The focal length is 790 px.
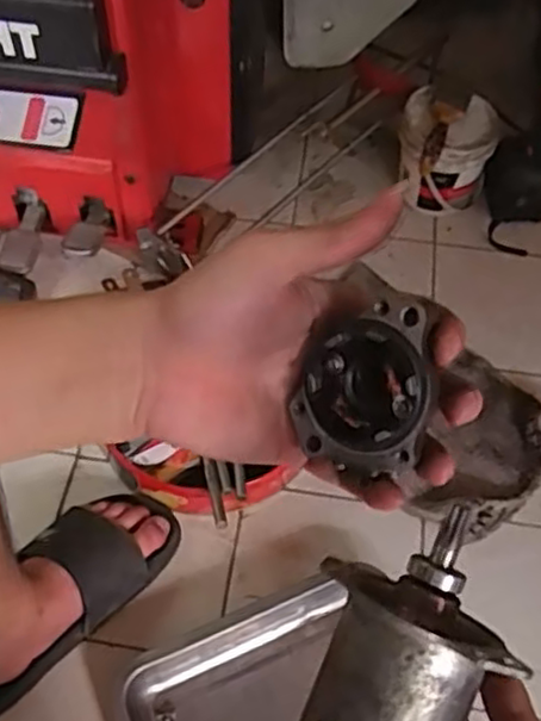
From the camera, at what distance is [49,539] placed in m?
0.796

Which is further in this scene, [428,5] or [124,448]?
[428,5]

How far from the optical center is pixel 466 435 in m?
0.903

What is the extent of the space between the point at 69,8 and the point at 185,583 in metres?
0.579

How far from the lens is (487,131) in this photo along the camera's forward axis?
1.077 meters

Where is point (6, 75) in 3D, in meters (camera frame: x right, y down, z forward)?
(-0.279, -0.300, 0.829)

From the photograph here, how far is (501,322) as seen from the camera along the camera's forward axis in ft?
3.389

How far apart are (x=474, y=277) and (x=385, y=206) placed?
0.813m

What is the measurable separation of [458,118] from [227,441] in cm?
83.2

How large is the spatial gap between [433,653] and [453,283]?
2.855 ft

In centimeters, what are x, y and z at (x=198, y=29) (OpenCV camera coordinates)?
(-9.2, -41.8, 100.2)

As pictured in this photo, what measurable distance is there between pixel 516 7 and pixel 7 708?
1313 mm

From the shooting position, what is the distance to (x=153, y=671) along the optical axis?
74.3cm

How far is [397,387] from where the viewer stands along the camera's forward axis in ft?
1.029

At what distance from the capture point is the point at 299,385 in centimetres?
34.7

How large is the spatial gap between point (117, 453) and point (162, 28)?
1.679 ft

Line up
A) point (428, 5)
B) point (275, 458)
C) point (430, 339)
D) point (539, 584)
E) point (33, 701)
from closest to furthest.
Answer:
point (430, 339)
point (275, 458)
point (33, 701)
point (539, 584)
point (428, 5)

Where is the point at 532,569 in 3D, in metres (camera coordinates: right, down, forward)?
(0.277, 0.221, 0.853)

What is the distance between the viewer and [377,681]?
25.1cm

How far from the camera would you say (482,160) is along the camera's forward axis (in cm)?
105.6

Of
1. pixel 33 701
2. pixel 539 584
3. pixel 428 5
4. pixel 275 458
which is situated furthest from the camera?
pixel 428 5

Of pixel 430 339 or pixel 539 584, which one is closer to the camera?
pixel 430 339

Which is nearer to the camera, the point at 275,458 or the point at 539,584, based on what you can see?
the point at 275,458
